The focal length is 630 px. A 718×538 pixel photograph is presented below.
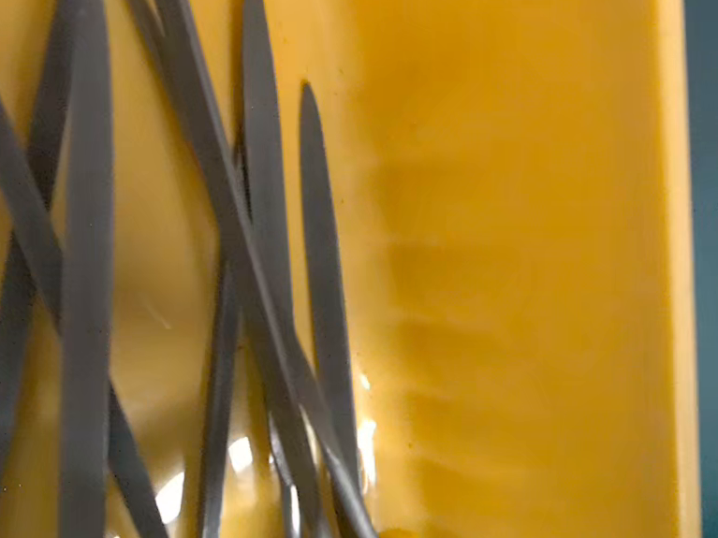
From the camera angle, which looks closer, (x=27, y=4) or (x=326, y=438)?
(x=27, y=4)

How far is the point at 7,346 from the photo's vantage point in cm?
9.3

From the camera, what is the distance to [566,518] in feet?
0.36

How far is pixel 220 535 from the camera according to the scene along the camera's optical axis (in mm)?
118

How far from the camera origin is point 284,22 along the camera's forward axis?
0.12 m

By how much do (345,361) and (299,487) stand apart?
0.079 ft

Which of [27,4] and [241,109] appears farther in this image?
[241,109]

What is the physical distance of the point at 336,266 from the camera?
0.405 ft

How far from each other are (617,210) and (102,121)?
0.08 metres

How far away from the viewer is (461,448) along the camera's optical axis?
0.12 meters

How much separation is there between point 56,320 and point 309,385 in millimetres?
45

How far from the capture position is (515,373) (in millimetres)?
110

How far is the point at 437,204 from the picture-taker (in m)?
0.11

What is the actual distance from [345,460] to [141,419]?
0.128 ft

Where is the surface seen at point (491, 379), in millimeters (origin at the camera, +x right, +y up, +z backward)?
(24, -19, -114)

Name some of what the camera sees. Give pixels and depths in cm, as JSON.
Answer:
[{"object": "box wall", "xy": [669, 209], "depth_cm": 8.4}]

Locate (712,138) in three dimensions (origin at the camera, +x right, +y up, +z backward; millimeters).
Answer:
(117, 40, -214)
